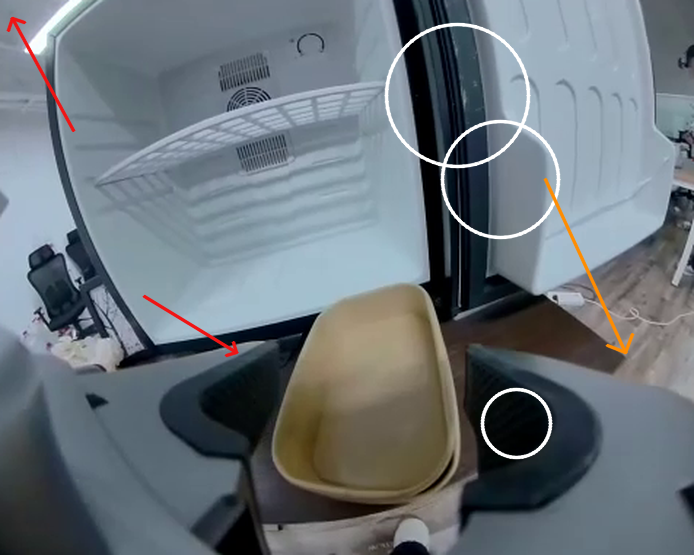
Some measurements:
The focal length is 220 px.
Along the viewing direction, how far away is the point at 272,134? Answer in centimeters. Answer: about 32.8 centimetres
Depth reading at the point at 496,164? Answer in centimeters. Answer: about 13.5 centimetres
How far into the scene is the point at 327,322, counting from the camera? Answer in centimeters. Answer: about 22.2 centimetres
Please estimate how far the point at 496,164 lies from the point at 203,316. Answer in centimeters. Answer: about 37.9 centimetres
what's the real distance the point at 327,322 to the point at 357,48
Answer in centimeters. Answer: about 33.5 centimetres
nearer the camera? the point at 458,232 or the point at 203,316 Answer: the point at 458,232
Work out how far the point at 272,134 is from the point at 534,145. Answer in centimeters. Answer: about 38.3 centimetres
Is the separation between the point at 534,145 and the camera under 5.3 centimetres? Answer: no
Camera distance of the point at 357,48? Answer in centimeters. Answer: about 19.0 centimetres
